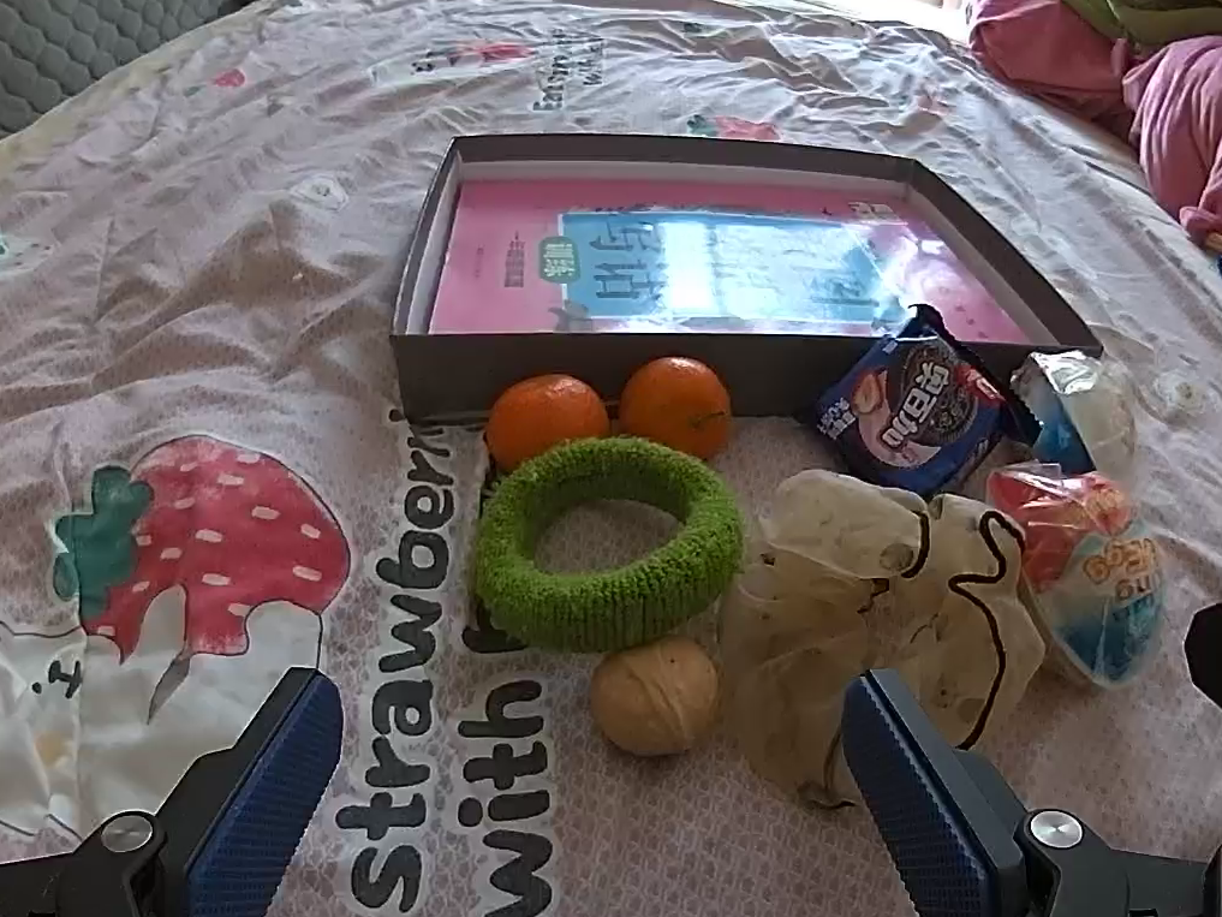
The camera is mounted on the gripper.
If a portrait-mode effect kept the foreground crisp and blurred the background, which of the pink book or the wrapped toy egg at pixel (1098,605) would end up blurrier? the pink book
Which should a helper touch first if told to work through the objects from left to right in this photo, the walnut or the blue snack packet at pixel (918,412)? the walnut
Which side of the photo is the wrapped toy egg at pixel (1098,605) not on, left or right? left
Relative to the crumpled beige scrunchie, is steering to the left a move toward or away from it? away from
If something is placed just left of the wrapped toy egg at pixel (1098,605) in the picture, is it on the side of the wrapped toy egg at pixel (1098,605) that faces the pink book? yes
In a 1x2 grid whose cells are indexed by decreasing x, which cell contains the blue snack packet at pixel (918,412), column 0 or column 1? column 0
